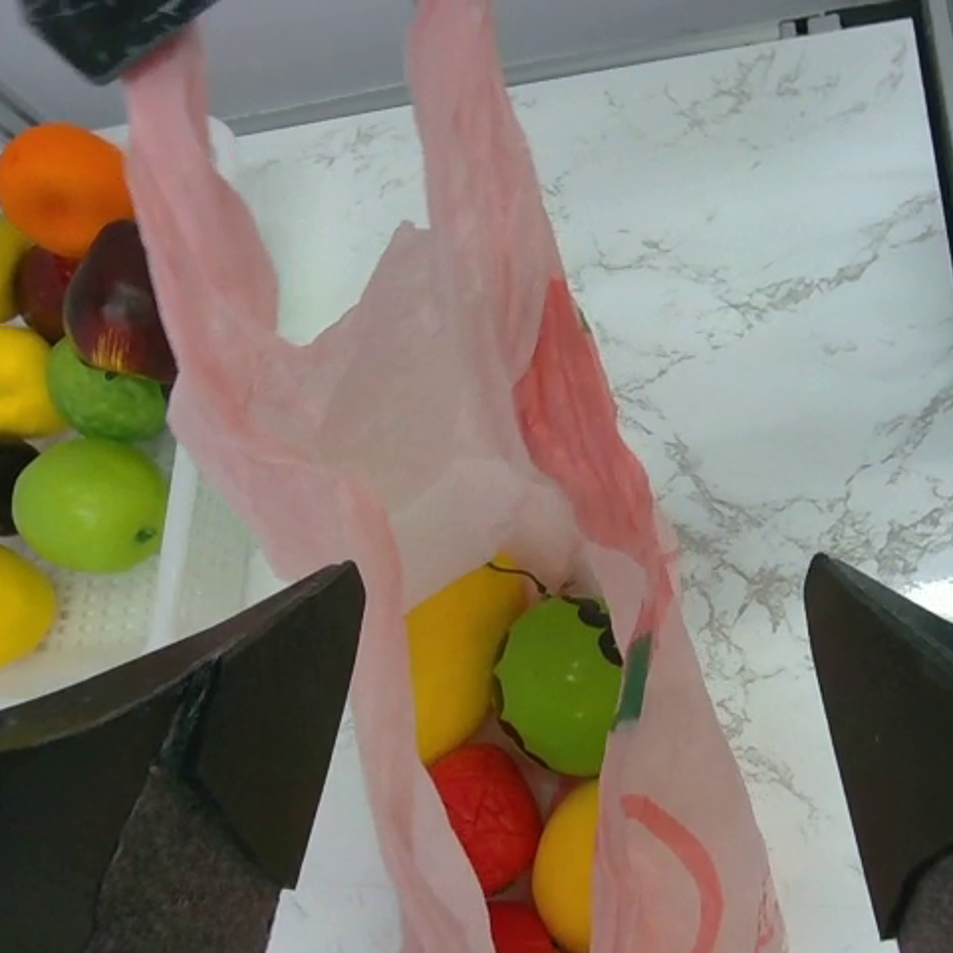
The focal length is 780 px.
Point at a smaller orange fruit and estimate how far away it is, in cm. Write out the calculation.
Location: (58, 183)
Opposite edges: (13, 223), (114, 145)
Size in pixels = √((114 − 13)² + (223 − 145)²) = 128 px
True size ≈ 7.2 cm
Depth = focal length × true size / size in pixels = 780 × 7.2 / 128 = 43.9 cm
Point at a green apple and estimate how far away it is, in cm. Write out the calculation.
Location: (90, 501)
Opposite edges: (83, 571), (95, 438)
Size in pixels = √((95 − 83)² + (571 − 438)²) = 134 px
True size ≈ 7.7 cm
Depth = focal length × true size / size in pixels = 780 × 7.7 / 134 = 44.8 cm
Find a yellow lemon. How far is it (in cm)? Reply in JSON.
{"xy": [455, 630], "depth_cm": 38.8}
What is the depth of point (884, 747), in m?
0.111
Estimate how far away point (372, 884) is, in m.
0.409
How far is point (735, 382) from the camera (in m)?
0.448
